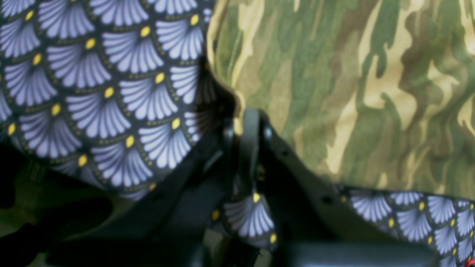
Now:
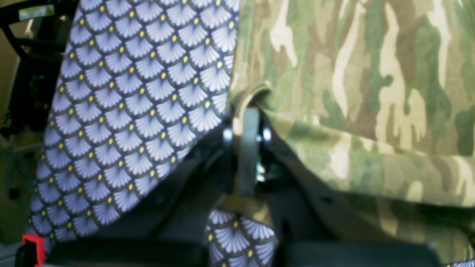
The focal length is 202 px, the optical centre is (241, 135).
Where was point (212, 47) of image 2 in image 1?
out of view
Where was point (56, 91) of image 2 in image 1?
out of view
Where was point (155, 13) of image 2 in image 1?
out of view
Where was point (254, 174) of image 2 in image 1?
moved
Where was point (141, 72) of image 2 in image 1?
out of view
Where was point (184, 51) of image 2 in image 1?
out of view
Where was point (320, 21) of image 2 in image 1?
out of view
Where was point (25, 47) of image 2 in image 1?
out of view
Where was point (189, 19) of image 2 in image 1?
out of view
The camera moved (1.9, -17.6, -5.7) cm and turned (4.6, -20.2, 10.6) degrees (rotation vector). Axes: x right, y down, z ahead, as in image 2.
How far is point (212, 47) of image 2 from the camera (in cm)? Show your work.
In image 1: out of view, so can't triangulate
Estimated depth ≈ 19.4 cm
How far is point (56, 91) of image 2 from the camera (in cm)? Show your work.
In image 1: out of view, so can't triangulate
Estimated depth ≈ 23.0 cm
